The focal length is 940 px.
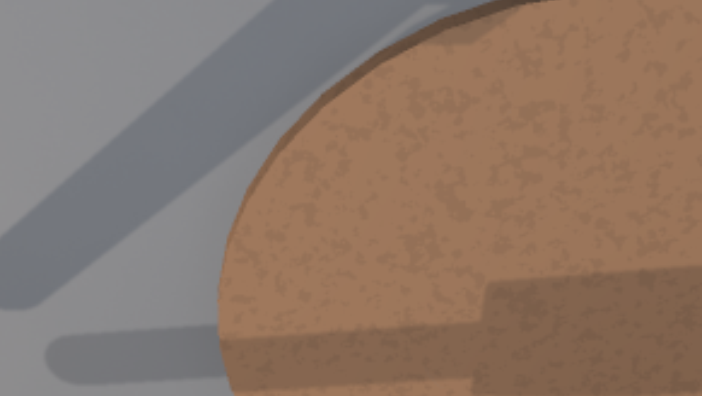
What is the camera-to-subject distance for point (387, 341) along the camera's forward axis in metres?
0.15

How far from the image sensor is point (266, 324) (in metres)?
0.14

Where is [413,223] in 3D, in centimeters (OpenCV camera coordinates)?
(0.9, 0.4, 13.6)

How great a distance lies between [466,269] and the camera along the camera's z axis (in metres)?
0.14

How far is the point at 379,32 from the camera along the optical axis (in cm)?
12.5

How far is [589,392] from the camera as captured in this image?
0.16 m

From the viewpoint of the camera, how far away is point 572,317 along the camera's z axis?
0.15m

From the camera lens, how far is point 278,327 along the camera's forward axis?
144mm

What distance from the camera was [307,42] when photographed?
12.5 centimetres
